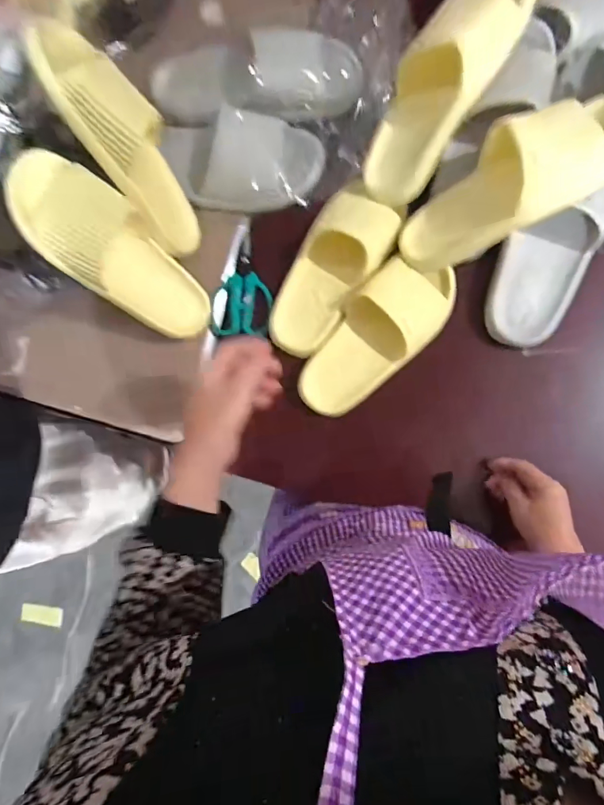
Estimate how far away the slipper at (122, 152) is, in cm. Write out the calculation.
Edge pixels: (28, 25), (199, 243)
True size parallel to the image plane ≈ 32.0 cm
Size in the image = √((199 − 28)² + (243 − 25)²) = 277 px
Focal length ≈ 440 px
Distance from the camera = focal length × true size / size in the image = 440 × 32.0 / 277 = 50.8 cm
